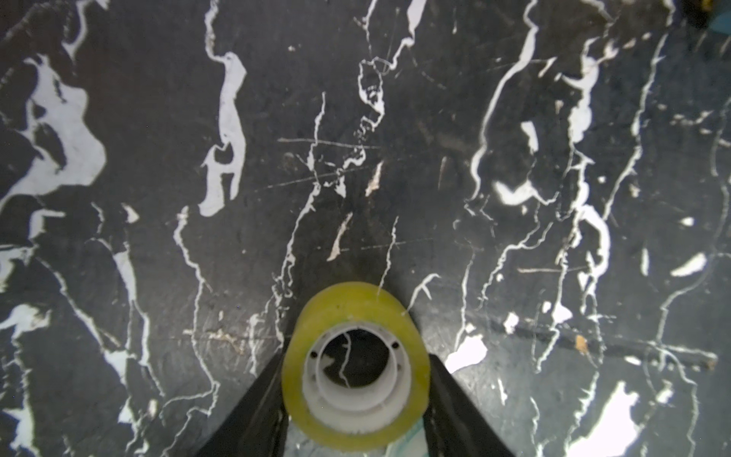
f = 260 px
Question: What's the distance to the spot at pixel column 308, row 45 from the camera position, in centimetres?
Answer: 8.6 cm

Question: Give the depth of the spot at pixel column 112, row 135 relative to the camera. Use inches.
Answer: 3.4 in

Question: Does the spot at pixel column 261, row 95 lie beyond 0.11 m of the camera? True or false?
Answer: False

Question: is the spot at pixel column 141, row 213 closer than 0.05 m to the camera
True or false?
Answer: False

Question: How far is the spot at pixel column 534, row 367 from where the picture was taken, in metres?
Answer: 0.104 m

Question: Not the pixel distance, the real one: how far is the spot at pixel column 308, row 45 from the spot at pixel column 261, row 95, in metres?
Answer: 0.023 m

